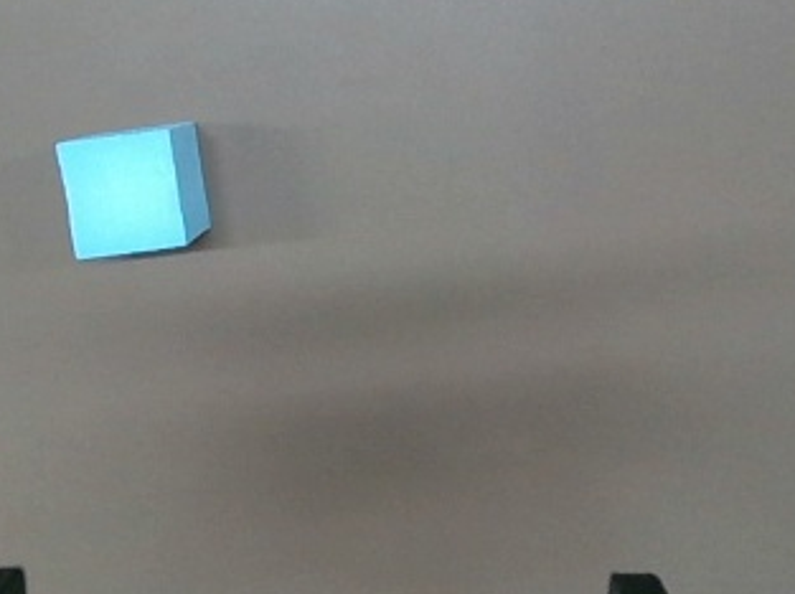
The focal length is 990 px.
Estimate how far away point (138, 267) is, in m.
0.567
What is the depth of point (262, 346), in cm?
57.3
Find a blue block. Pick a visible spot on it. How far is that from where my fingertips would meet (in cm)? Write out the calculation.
Where the fingertips would meet: pixel (322, 591), depth ~ 16.4 cm
Blue block: pixel (135, 184), depth ~ 49.6 cm
Ahead = object depth - fingertip depth = 49.6 - 16.4 = 33.2 cm
Right of the fingertips ~ -11.5 cm
Down from the fingertips ~ -8.0 cm
Straight-line distance = sqrt(ahead**2 + right**2 + down**2) = sqrt(33.2**2 + (-11.5)**2 + (-8.0)**2) = 36.0 cm
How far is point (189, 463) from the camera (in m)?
0.588
